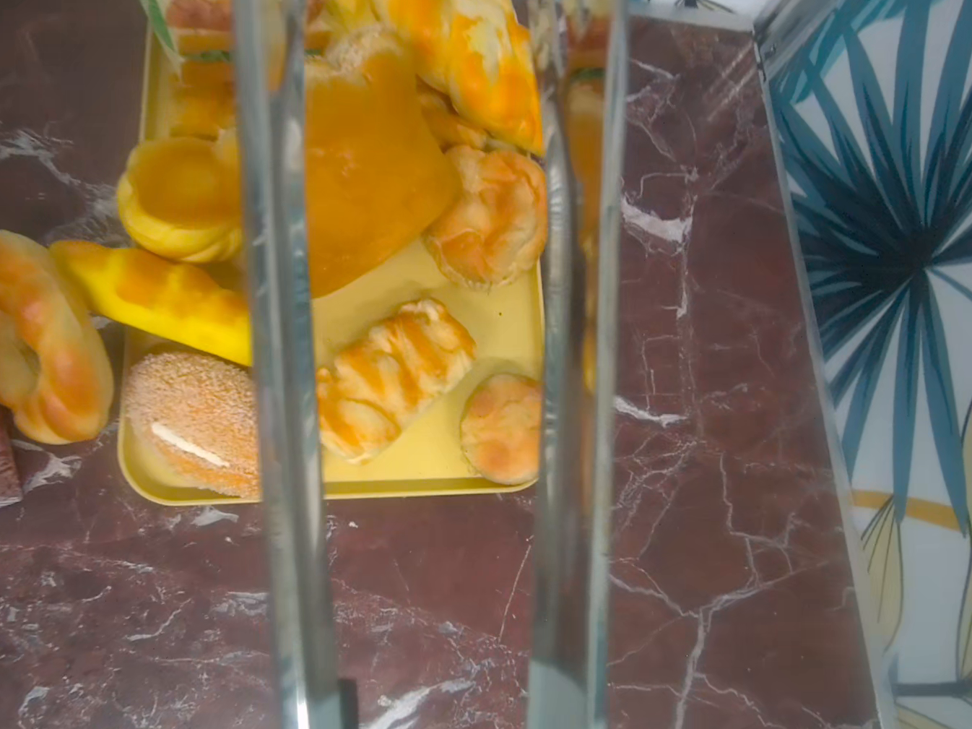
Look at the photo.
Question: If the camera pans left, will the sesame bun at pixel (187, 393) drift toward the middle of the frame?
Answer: yes

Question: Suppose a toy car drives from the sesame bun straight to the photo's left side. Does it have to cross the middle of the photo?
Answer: no

